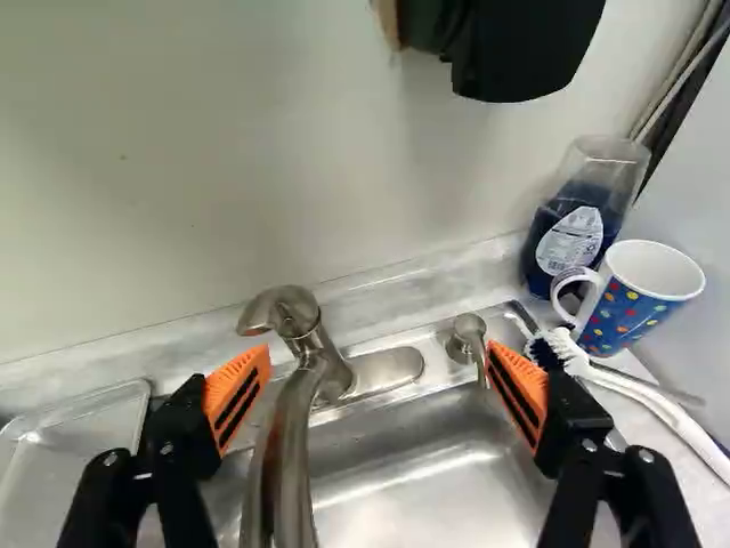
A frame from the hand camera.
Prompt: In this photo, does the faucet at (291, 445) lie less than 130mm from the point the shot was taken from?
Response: Nope.

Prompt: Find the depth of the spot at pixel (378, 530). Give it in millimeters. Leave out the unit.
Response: 437

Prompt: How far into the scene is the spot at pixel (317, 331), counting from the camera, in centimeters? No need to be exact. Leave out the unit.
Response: 27

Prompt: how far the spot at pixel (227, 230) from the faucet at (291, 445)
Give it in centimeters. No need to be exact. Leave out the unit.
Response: 24

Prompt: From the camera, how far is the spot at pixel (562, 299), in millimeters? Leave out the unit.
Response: 411

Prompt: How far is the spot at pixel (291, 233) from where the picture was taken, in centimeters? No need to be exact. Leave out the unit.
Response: 32

